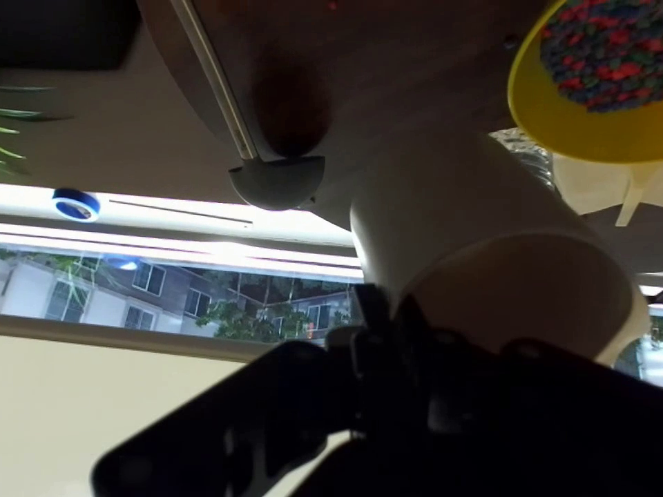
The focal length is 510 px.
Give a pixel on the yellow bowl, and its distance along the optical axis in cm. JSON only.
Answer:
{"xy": [613, 138], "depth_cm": 36.0}

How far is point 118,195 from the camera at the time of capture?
3.337 feet

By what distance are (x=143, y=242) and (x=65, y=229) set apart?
0.601 ft

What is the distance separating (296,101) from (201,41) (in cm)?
10.8

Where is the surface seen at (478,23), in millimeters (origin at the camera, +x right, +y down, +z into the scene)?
(97, -150, 347)

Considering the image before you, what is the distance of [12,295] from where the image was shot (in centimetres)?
123.3

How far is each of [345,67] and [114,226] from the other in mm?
945

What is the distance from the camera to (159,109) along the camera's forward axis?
1076 millimetres

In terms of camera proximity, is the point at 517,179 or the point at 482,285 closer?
the point at 517,179

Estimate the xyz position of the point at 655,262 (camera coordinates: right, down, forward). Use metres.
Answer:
(0.388, 0.017, 0.642)

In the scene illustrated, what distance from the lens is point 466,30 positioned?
0.353 metres

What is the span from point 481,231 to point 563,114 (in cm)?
24.9

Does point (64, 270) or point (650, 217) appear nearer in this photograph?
point (650, 217)

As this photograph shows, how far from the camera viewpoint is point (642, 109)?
0.359 metres

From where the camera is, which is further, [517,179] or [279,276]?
[279,276]

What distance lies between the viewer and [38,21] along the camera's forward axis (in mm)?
930

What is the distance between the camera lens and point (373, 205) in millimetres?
185

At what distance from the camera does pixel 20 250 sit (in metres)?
1.277
